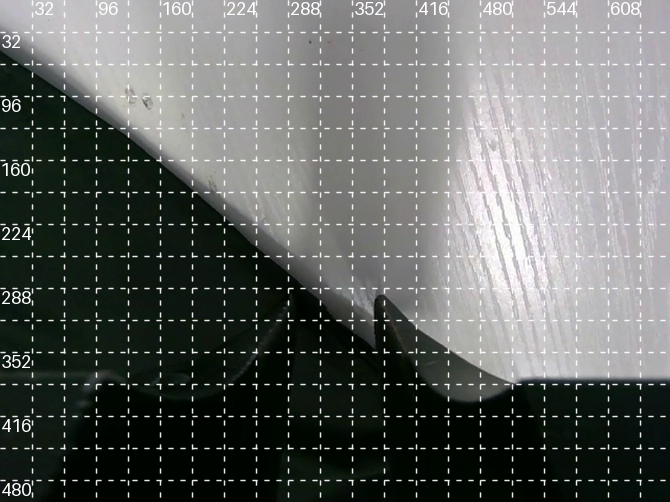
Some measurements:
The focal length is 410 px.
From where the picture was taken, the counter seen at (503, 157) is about 4.7 inches away.
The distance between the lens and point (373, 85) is 4.6 inches.
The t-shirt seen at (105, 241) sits 6.1 inches from the camera.
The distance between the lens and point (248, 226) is 5.7 inches.
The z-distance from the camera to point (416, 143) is 4.8 inches.
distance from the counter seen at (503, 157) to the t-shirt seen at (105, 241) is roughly 5.7 inches
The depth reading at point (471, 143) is 4.7 inches.
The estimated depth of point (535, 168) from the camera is 4.7 inches.
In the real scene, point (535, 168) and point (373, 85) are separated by 2.1 inches, point to point.
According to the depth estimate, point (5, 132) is 5.6 inches from the camera.
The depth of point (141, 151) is 5.4 inches.
